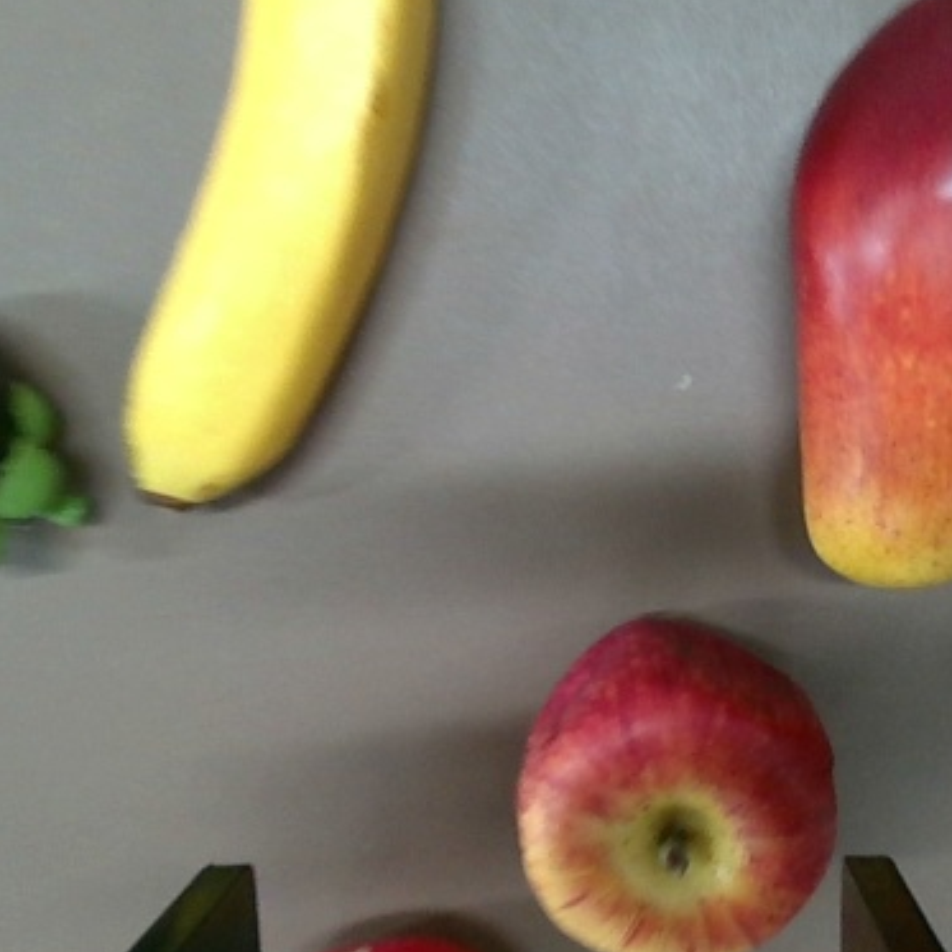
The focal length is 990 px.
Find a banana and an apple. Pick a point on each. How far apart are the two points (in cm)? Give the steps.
Banana: pixel (284, 243), depth ≈ 19.8 cm
Apple: pixel (675, 777), depth ≈ 19.7 cm
Difference in the image plane ≈ 13.2 cm
Depth difference = 19.8 − 19.7 = 0.1 cm
Straight-line distance = √(difference in the image plane² + depth difference²) = √(13.2² + 0.1²) = 13.2 cm
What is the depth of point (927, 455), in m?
0.189
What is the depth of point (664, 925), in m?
0.200
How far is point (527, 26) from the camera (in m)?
0.221
